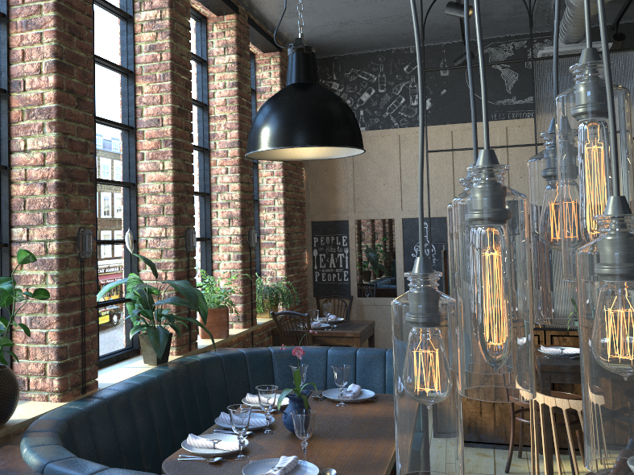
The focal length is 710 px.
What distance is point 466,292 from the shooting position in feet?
2.59

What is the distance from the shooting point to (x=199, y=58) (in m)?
5.22

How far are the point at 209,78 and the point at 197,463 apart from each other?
3.41m

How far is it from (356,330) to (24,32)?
371cm

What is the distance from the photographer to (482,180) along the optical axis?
798 millimetres

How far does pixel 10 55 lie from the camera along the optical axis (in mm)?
2983

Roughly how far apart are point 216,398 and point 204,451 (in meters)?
1.21

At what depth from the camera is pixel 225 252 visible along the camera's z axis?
210 inches

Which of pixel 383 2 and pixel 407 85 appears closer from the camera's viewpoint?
pixel 383 2

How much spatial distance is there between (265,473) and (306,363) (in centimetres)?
189

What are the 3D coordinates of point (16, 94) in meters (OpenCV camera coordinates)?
(-1.33, -0.63, 2.99)

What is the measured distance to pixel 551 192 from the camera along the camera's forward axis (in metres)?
0.95

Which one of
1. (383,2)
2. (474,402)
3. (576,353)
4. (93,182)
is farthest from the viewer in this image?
(383,2)

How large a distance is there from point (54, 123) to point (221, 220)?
2463 mm

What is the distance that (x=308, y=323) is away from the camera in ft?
18.1

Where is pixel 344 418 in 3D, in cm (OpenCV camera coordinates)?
(12, 83, 335)

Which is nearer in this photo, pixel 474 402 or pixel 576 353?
pixel 576 353

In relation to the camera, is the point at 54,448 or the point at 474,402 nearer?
the point at 54,448

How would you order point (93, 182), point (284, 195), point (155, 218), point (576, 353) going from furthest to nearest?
point (284, 195), point (576, 353), point (155, 218), point (93, 182)

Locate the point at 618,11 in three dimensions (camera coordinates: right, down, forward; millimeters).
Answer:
(2515, -1913, 6308)

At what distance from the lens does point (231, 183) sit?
17.5 ft

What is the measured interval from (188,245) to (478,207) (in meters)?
3.58

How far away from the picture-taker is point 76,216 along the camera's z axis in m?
3.07
